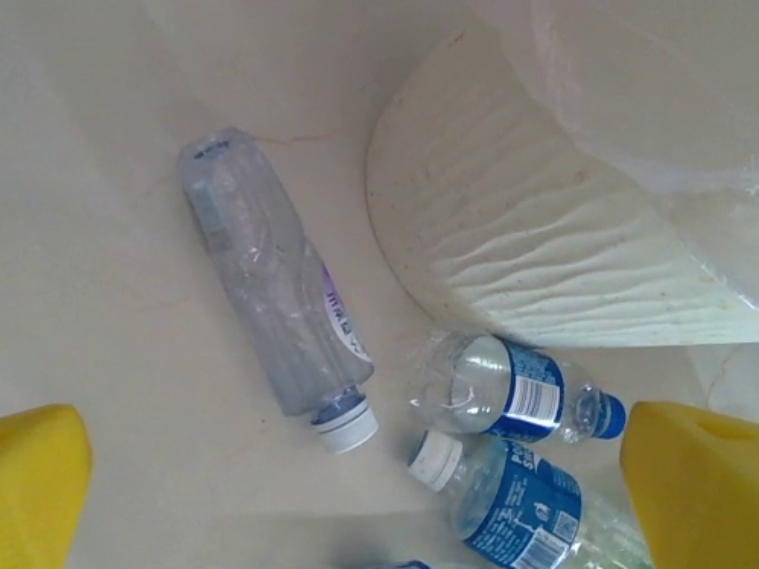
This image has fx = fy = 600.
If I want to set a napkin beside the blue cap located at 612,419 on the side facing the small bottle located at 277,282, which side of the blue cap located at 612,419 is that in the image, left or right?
left
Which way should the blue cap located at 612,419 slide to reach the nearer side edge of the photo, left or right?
right
